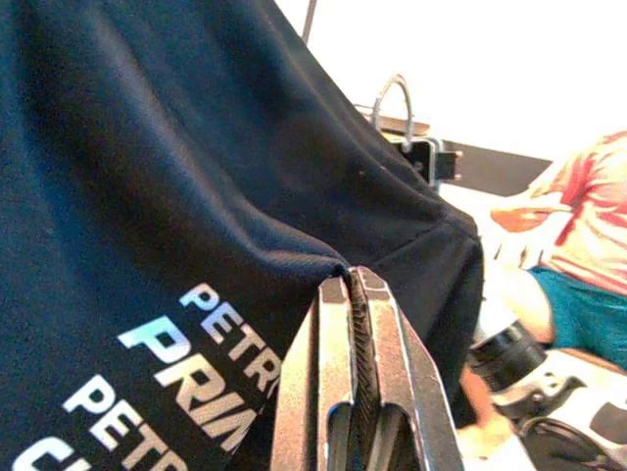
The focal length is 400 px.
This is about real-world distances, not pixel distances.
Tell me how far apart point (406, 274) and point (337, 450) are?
0.313ft

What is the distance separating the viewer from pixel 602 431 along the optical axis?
0.265 meters

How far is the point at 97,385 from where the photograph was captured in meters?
0.095

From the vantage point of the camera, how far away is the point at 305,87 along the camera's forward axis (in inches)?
5.10

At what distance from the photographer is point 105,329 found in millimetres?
97

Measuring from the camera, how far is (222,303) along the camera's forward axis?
0.105 metres

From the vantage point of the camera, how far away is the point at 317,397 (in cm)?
6.6

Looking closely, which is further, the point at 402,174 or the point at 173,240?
the point at 402,174

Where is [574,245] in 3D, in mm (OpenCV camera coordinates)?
(627, 27, 953)

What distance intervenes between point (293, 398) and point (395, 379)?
1.8 centimetres

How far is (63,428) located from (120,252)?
0.056m

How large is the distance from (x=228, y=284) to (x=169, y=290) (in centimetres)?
1.8

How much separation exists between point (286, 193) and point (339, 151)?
0.024m

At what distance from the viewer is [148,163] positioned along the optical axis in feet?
0.295

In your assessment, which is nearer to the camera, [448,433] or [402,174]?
[448,433]

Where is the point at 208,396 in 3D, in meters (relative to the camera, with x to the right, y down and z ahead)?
(-0.029, 0.044, 0.107)

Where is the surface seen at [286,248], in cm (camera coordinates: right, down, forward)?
(-0.8, 0.4, 11.3)

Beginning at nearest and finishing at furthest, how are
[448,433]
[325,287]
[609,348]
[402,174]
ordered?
[448,433] → [325,287] → [402,174] → [609,348]

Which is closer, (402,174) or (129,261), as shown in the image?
(129,261)

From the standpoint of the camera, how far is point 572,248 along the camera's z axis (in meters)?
0.955

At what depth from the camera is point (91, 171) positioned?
3.62 inches

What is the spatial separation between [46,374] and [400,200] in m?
0.122

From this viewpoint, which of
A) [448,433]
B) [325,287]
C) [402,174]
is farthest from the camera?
[402,174]
